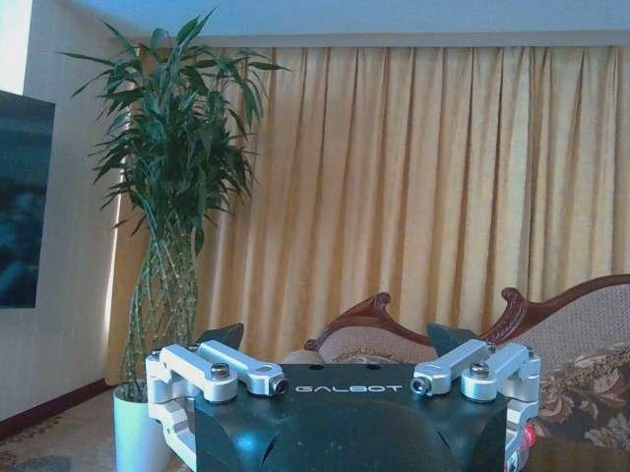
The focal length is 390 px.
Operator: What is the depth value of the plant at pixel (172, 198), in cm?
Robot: Estimated at 176.6 cm.
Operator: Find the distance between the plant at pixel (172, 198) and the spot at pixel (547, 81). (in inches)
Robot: It's about 85.6 in.
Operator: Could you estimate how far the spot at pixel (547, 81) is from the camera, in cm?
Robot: I'd estimate 222.7 cm.
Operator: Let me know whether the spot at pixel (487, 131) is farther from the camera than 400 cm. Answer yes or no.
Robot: no
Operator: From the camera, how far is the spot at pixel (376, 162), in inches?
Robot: 92.9 in or so.
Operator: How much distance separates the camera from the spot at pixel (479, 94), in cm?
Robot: It's about 226.5 cm away.
